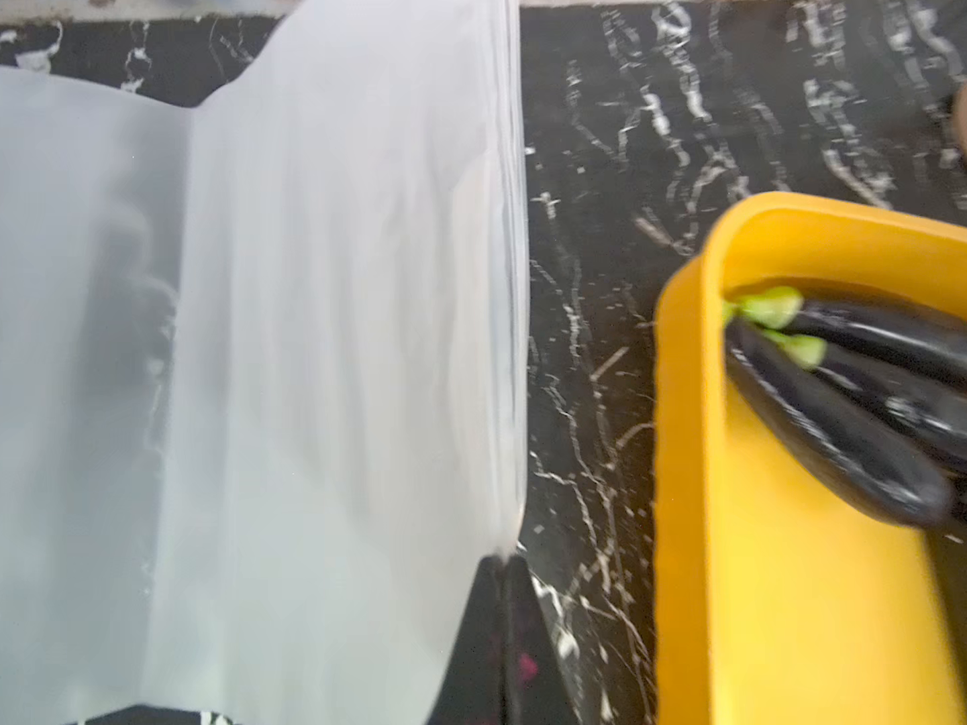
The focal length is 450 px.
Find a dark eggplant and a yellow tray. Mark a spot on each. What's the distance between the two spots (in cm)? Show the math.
Dark eggplant: pixel (918, 338), depth ~ 25.2 cm
Yellow tray: pixel (802, 634), depth ~ 23.5 cm
Difference across the image ~ 16.3 cm
Depth difference = 25.2 - 23.5 = 1.7 cm
Straight-line distance = sqrt(difference across the image**2 + depth difference**2) = sqrt(16.3**2 + 1.7**2) = 16.4 cm
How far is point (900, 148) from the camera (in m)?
0.339
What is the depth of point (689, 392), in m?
0.193
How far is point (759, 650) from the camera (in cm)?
22.8
